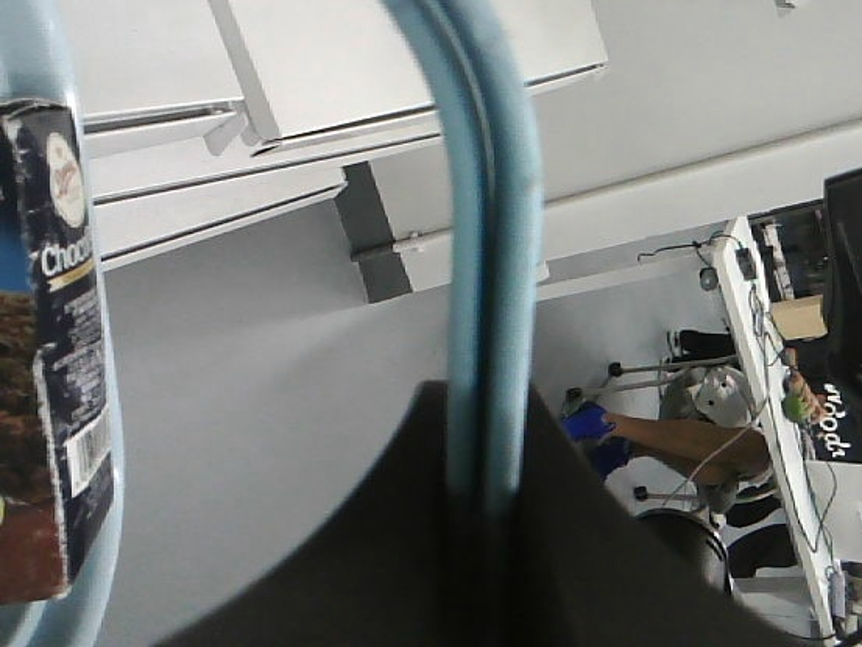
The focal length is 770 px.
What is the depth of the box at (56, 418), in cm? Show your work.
Real span: about 12.0 cm
Edge pixels: (56, 105), (56, 594)
Span in pixels = 594 - 105 = 489 px
Depth = focal length * real span / span in pixels = 770 * 12.0 / 489 = 18.9 cm
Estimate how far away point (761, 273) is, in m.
2.02
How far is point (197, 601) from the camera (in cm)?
111.9
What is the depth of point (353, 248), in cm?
160.5
